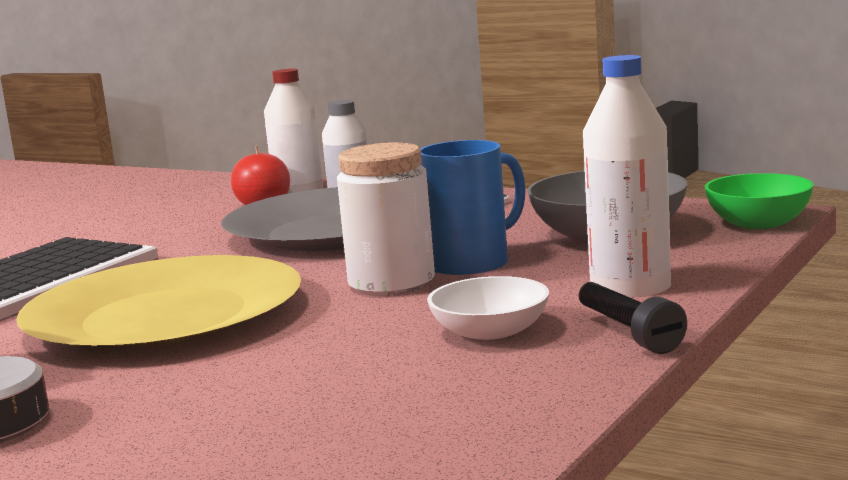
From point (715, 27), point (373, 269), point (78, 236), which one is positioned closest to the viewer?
point (373, 269)

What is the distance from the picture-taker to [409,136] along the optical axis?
4.483 m

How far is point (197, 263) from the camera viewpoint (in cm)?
110.2

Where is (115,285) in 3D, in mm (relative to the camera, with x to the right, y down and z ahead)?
(-277, 41, 1071)

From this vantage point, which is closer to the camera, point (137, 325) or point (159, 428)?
point (159, 428)

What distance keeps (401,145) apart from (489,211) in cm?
9.7

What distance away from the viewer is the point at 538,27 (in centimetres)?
389.7

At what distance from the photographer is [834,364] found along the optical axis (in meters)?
2.372

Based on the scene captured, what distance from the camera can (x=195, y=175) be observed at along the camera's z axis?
5.194 feet

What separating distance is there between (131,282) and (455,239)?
0.297 meters

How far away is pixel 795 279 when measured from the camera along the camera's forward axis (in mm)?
2898

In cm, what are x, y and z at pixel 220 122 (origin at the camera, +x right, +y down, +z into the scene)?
(-67.8, -39.2, 397.1)

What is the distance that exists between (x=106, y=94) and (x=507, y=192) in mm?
2629

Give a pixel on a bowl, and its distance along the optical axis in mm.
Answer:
(759, 207), 1084 mm

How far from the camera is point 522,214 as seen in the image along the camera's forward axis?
1.241 meters

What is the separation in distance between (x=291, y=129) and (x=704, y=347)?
2.180ft

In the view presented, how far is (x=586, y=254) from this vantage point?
1083mm

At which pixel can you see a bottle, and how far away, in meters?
[627, 185], 0.933 meters

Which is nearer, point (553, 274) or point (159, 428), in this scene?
point (159, 428)
